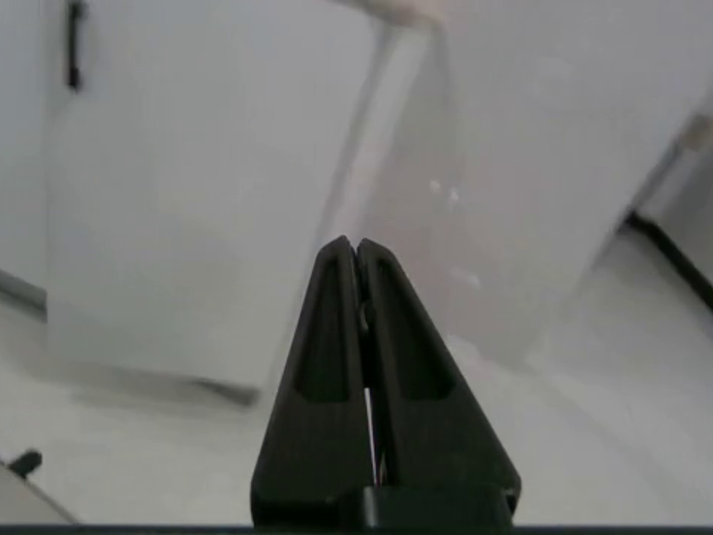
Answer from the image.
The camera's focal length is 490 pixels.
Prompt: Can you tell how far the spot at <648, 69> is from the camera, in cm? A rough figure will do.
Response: about 106 cm

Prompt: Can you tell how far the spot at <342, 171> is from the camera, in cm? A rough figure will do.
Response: about 67 cm

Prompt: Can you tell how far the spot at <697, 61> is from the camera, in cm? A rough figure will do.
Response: about 104 cm

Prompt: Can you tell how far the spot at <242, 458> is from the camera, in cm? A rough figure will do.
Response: about 86 cm

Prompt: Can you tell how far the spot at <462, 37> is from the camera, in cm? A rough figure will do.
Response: about 110 cm

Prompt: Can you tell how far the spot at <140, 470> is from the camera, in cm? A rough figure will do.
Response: about 78 cm

